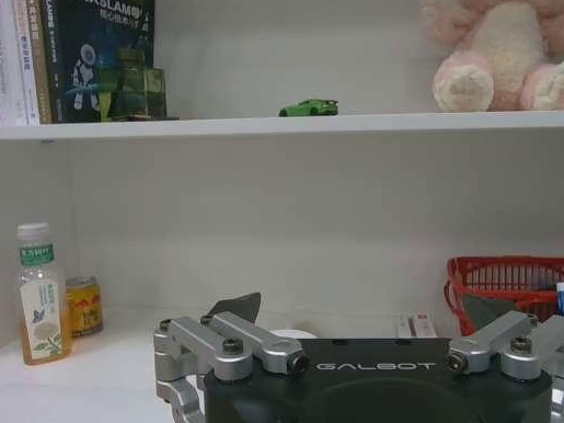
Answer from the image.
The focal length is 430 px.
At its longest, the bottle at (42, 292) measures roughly 20.8 cm.
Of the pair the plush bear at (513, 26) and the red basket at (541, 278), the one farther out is the red basket.
